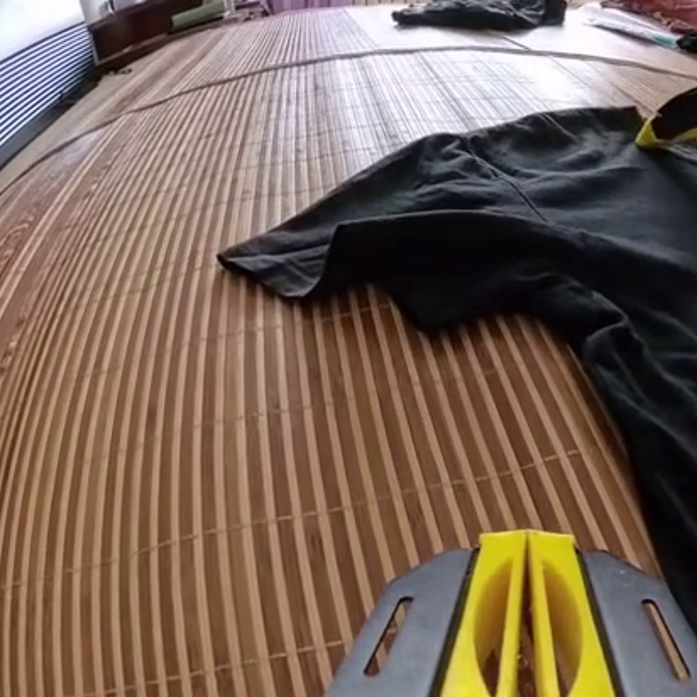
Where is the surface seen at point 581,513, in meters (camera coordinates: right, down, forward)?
(0.115, 0.079, 0.209)

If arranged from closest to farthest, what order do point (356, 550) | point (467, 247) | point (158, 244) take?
point (356, 550) < point (467, 247) < point (158, 244)

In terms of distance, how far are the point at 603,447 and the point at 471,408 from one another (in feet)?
0.26

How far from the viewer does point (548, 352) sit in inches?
11.41

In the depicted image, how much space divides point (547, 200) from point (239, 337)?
0.28 meters

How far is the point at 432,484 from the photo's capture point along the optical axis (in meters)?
0.24

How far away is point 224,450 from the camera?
0.28 m

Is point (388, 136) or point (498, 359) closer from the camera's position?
point (498, 359)

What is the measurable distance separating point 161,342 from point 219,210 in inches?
7.12

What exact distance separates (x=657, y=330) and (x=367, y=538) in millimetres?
237

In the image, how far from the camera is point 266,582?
21.4cm

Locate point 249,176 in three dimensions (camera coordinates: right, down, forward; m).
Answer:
(-0.112, -0.186, 0.533)

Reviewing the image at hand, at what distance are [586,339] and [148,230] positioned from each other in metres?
0.42

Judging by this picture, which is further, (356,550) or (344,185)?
(344,185)

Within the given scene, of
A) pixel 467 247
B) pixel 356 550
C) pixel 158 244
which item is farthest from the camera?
pixel 158 244

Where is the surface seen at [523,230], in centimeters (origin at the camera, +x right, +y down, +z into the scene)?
(11.4, -8.7, 32.7)

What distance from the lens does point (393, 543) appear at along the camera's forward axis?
0.22 m

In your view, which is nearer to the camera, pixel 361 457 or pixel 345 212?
pixel 361 457

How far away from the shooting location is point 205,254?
431 millimetres

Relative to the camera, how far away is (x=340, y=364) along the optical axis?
0.31 metres

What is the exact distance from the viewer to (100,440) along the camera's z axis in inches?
11.92

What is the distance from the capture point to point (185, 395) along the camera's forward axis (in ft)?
1.03

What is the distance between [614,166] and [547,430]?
378 mm
